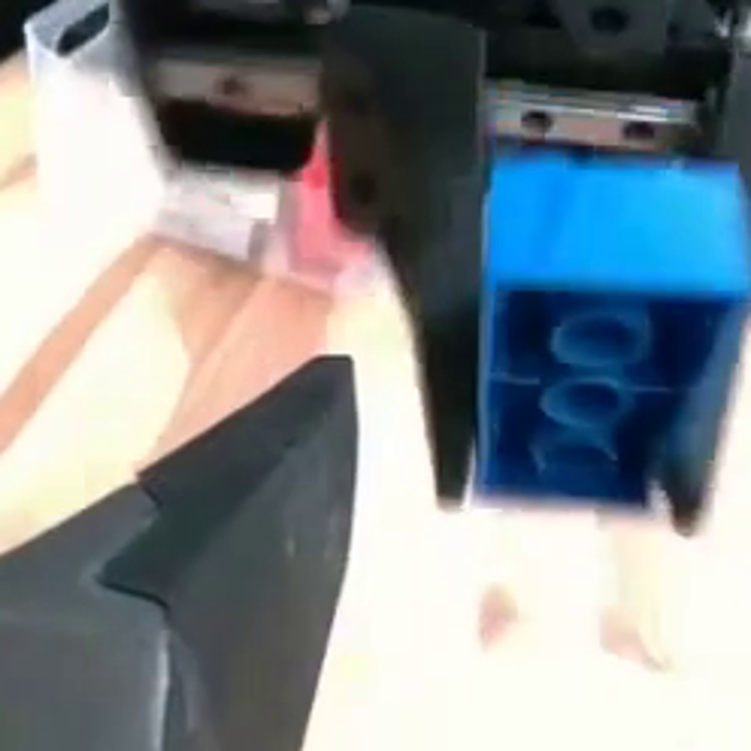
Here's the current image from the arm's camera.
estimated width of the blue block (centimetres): 3
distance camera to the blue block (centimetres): 12
